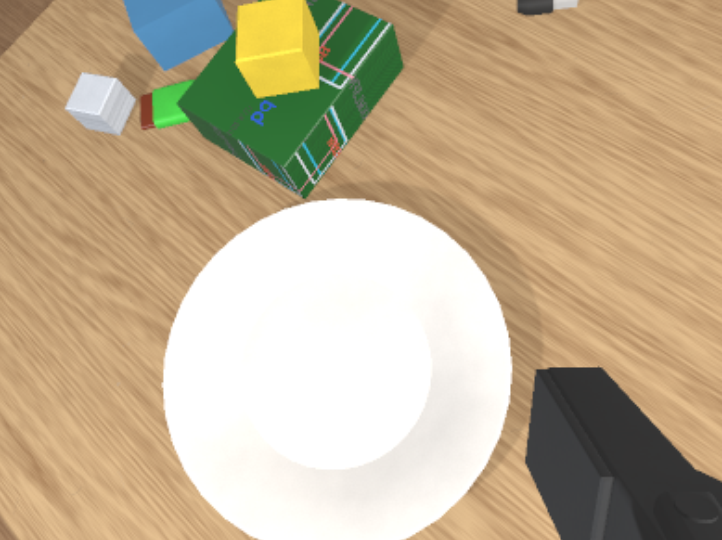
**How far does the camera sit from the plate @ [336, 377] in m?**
0.414

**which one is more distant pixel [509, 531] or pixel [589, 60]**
pixel [589, 60]

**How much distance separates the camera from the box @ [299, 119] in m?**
0.424

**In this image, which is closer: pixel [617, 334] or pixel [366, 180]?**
pixel [617, 334]

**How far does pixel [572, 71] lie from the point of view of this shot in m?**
0.451

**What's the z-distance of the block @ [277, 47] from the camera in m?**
0.395

